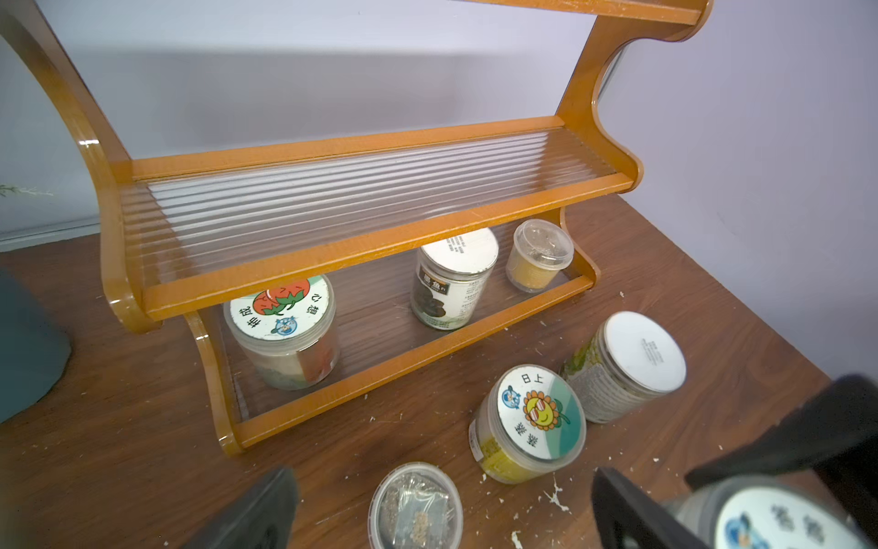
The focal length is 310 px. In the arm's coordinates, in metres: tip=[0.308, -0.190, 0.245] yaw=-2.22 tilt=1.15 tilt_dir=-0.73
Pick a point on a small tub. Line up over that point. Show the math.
Small tub: at (528, 424)
Spot straight below the gripper: (397, 523)
Offset right in the picture ≈ 0.101 m
Offset up in the picture ≈ 0.063 m
Picture right, in the arm's axes = (cos(yaw), sin(yaw)) = (cos(-2.22), sin(-2.22)) = (-0.605, -0.797)
Picture up, in the arm's axes = (-sin(yaw), cos(yaw)) = (0.797, -0.605)
Move = offset right × picture right + offset up × picture up = 0.101 × (-0.605, -0.797) + 0.063 × (0.797, -0.605) = (-0.011, -0.119) m
New position = tip + move = (0.308, -0.190) + (-0.011, -0.119) = (0.297, -0.309) m
Distance to move = √((-0.011)² + (-0.119)²) = 0.120 m
Lined up to begin with (within 0.02 m)? 0.120 ≥ 0.02, so no
